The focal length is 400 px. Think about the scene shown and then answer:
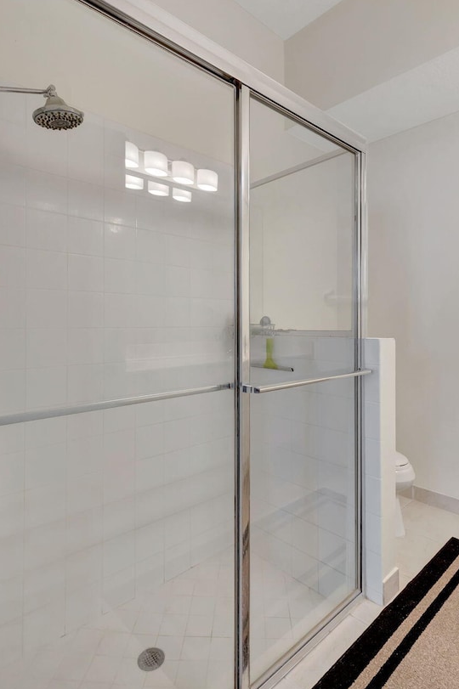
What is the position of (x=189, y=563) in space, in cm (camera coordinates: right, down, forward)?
(-13, 73, 137)

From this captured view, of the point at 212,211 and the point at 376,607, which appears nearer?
the point at 212,211

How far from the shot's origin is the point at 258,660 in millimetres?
1265

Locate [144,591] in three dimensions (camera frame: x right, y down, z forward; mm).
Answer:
(-268, 779, 1303)

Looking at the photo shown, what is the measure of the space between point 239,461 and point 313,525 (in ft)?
1.75

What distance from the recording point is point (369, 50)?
2008 millimetres

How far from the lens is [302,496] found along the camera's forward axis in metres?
1.50

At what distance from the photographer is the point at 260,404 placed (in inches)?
51.0

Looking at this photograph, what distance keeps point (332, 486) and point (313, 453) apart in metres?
0.17

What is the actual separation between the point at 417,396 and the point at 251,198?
1850 millimetres

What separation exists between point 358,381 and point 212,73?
1.19m

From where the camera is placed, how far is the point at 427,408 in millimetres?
2443

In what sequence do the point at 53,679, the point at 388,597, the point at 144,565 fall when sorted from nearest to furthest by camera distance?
1. the point at 53,679
2. the point at 144,565
3. the point at 388,597

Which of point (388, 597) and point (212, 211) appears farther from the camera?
point (388, 597)

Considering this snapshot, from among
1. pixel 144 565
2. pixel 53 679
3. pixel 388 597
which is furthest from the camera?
pixel 388 597

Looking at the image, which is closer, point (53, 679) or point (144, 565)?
point (53, 679)

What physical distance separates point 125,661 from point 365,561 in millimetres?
949

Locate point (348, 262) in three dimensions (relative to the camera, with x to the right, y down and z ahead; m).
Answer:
(0.49, -0.33, 1.62)

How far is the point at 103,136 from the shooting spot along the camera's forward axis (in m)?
1.21

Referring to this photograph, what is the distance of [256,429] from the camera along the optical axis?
1.27m

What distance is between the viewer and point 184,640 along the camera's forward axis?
122cm

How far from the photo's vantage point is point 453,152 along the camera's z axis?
225 centimetres

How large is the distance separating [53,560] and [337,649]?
984 millimetres
